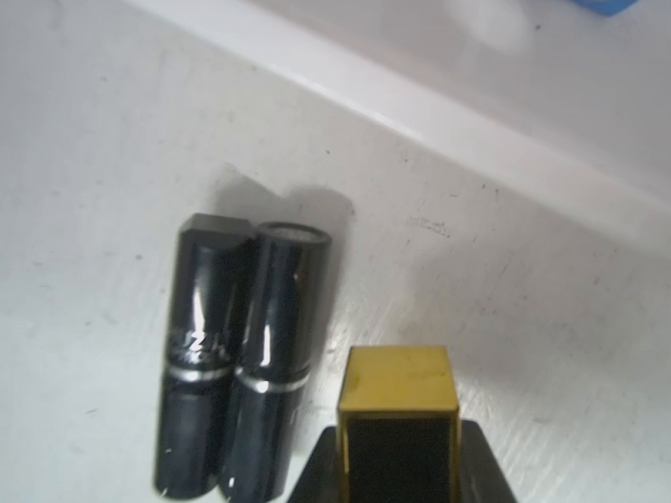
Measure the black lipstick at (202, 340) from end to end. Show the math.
Physical span ~ 7.8 cm
Edge pixels: (179, 499), (221, 216)
Span in pixels = sqrt((221 - 179)**2 + (499 - 216)**2) = 286 px
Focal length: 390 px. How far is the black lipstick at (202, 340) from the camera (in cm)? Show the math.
Distance from the camera = focal length * physical span / span in pixels = 390 * 7.8 / 286 = 10.6 cm
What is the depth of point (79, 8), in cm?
11.2
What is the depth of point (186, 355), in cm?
10.9
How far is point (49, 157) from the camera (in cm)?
11.9
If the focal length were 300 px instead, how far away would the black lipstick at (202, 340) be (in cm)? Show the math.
Distance from the camera = focal length * physical span / span in pixels = 300 * 7.8 / 286 = 8.2 cm
